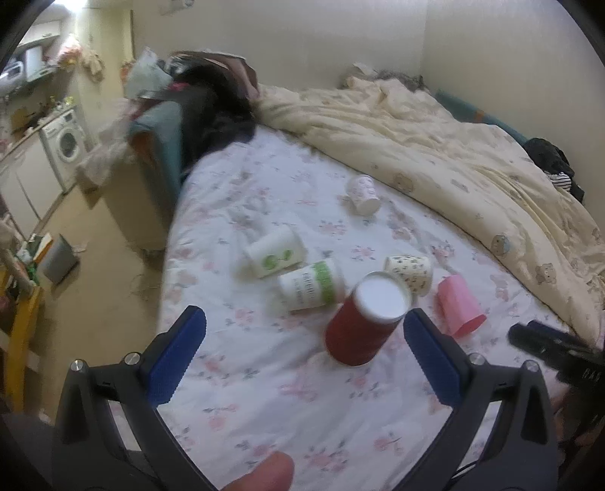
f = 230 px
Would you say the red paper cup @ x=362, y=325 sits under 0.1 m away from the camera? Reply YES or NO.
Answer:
NO
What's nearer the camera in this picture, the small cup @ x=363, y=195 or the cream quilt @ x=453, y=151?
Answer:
the small cup
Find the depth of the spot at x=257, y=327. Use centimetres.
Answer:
roughly 31.3 cm
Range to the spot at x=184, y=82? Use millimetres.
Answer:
roughly 773 mm
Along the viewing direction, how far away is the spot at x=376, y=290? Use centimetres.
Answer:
roughly 22.7 cm
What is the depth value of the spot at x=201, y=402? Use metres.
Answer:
roughly 0.218 m
